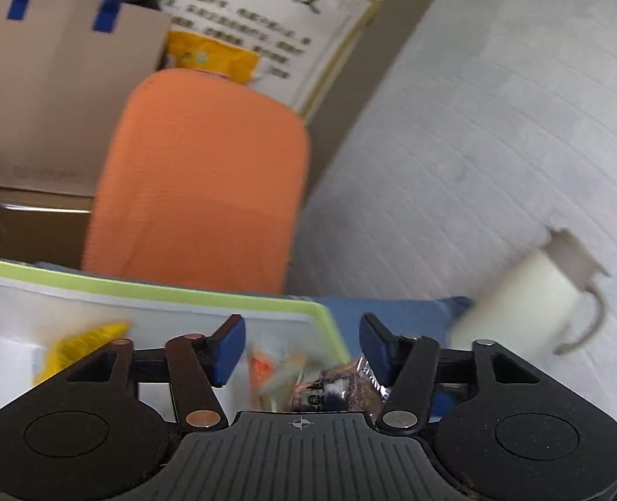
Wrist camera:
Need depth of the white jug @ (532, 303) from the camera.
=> From where the picture was taken, the white jug @ (532, 303) is about 38 cm away.
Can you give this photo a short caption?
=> A black gripper reaches toward an open box holding a few wrapped items.
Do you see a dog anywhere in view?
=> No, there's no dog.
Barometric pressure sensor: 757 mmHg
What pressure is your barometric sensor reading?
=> My barometric sensor reads 757 mmHg.
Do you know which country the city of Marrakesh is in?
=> Morocco
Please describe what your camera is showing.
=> I see my black gripper in front of a white box with a green rim, with an orange chair back behind it and a pale jug by a white brick-patterned wall.
